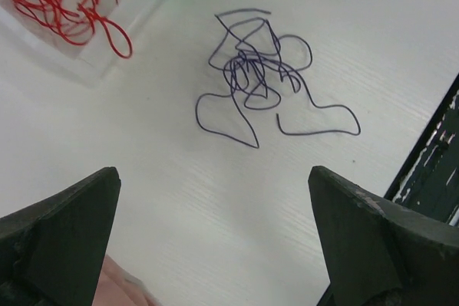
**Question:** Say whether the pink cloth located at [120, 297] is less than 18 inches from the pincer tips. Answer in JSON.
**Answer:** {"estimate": true}

